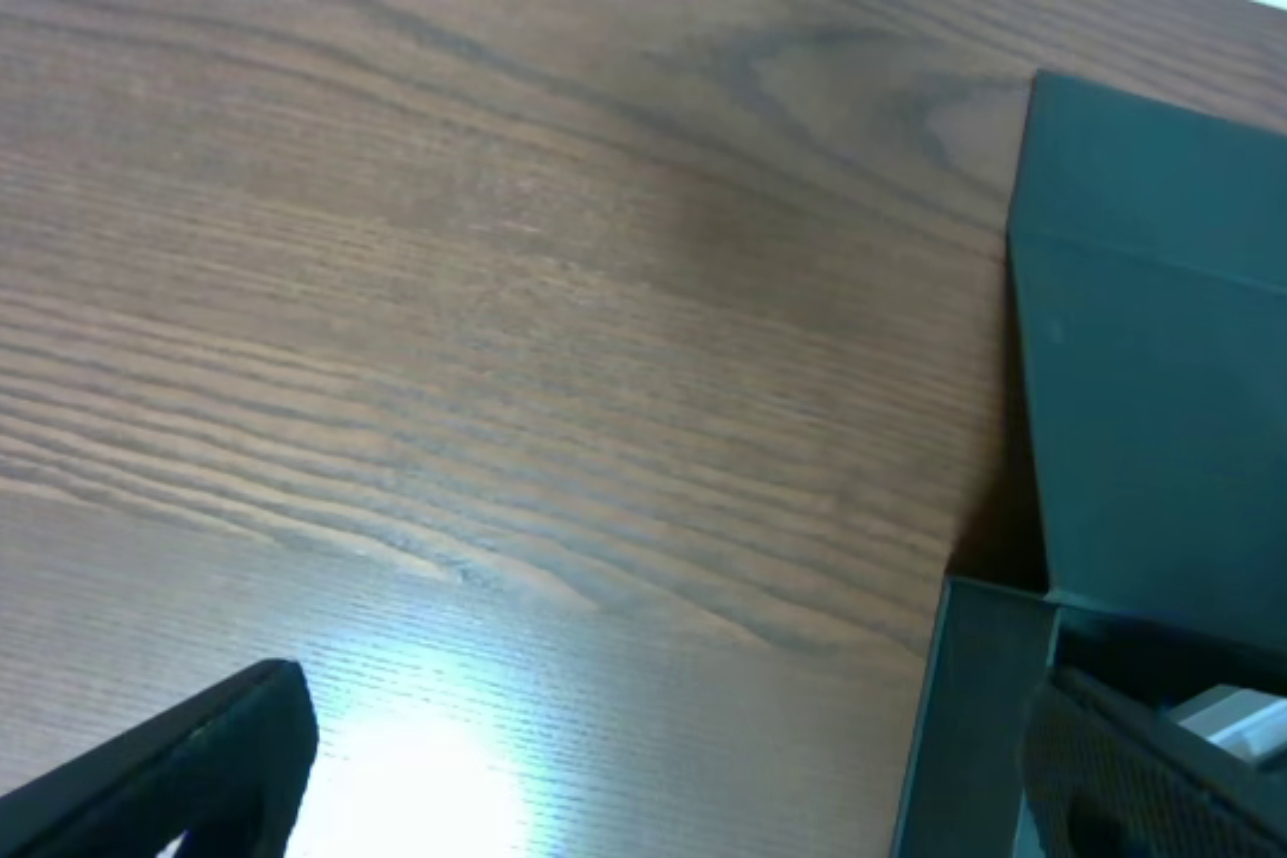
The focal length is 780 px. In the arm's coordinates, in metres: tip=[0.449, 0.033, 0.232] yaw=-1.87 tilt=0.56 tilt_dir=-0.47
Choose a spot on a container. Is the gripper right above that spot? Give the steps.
Container: pixel (1228, 380)
Going straight down, the gripper lands at: (599, 559)
Error right in the image: about 0.269 m
Error up in the image: about 0.081 m
Image right, in the arm's axes = (cos(yaw), sin(yaw)) = (cos(-1.87), sin(-1.87)) = (-0.295, -0.956)
Image up, in the arm's axes = (-sin(yaw), cos(yaw)) = (0.956, -0.295)
Move = error right * image right + error up * image up = 0.269 * (-0.295, -0.956) + 0.081 * (0.956, -0.295) = (-0.002, -0.281) m
Target = tip + move = (0.449, 0.033) + (-0.002, -0.281) = (0.447, -0.248) m
Distance to move = sqrt((-0.002)^2 + (-0.281)^2) = 0.281 m
Lined up (within 0.02 m)? 0.281 >= 0.02, so no
